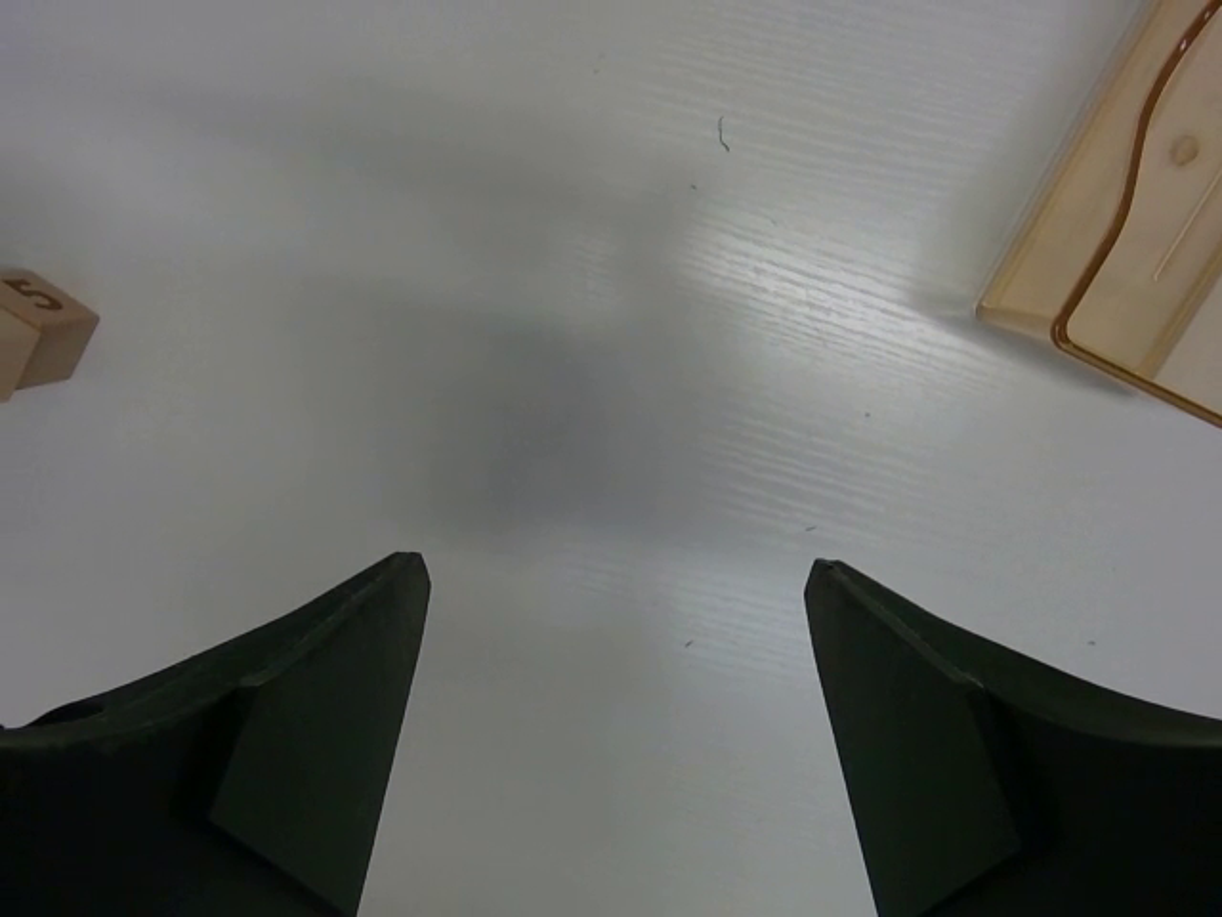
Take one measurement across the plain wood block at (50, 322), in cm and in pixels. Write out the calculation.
Physical size ≈ 3.7 cm
Edges: (41, 277), (63, 378)
Size in pixels = √((63 - 41)² + (378 - 277)²) = 103 px
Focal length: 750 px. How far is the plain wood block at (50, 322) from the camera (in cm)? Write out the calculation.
Distance = focal length × physical size / size in pixels = 750 × 3.7 / 103 = 26.9 cm
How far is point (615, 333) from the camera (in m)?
0.272
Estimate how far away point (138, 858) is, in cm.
6.2
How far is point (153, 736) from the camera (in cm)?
6.4
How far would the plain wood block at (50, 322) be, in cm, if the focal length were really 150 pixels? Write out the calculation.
Distance = focal length × physical size / size in pixels = 150 × 3.7 / 103 = 5.4 cm
